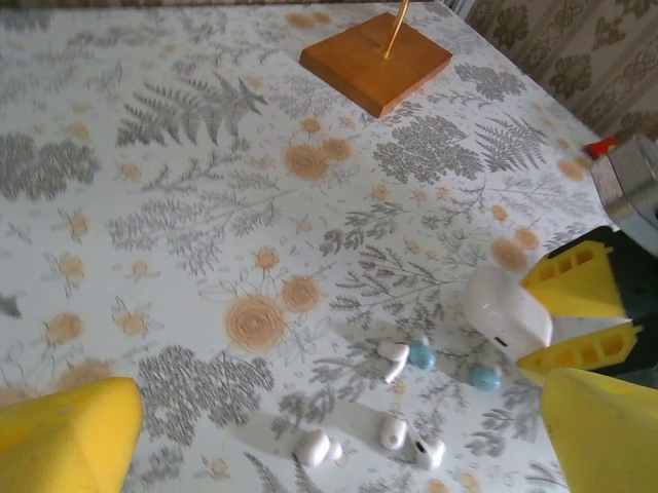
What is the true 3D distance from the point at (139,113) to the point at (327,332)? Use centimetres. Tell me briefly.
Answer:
Estimated: 26 cm.
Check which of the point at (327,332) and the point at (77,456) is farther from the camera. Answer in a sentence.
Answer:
That's the point at (327,332).
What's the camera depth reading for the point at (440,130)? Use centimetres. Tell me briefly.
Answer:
Close to 49 cm.
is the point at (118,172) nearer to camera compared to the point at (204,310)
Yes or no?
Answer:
No.
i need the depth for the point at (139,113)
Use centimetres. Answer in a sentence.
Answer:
That's 36 cm.
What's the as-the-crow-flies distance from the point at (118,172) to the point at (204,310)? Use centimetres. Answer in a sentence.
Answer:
I'd say 14 cm.
